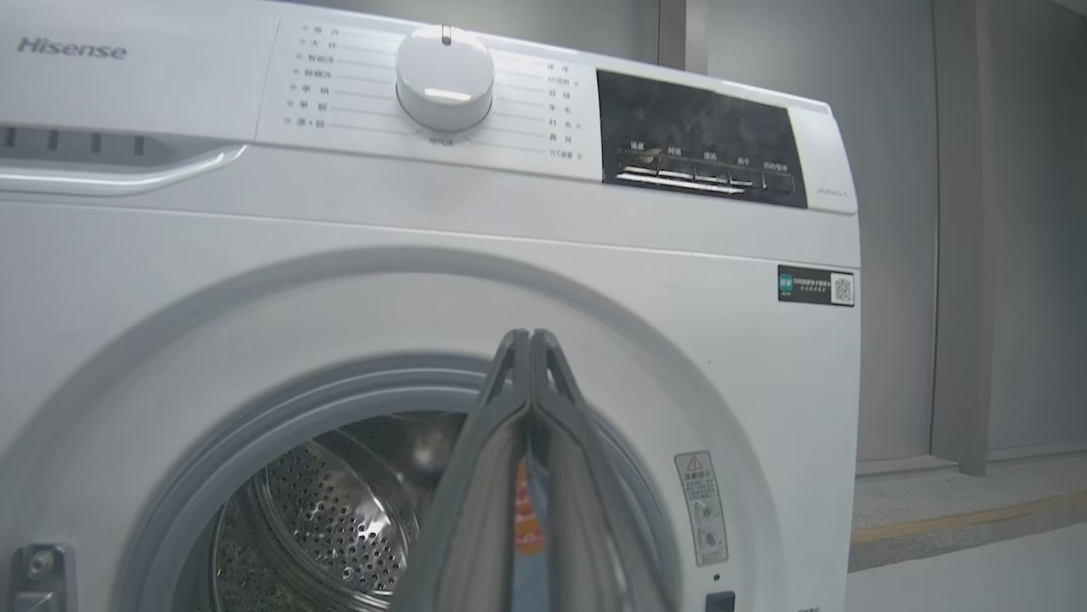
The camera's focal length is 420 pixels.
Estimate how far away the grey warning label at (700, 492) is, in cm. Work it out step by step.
Actual size ≈ 8.0 cm
Opposite edges: (692, 453), (715, 562)
Size in pixels = √((715 − 692)² + (562 − 453)²) = 111 px
Distance = focal length × actual size / size in pixels = 420 × 8.0 / 111 = 30.3 cm
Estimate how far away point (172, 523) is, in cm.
21.5
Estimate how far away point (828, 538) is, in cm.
29.0
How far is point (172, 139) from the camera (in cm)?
21.3
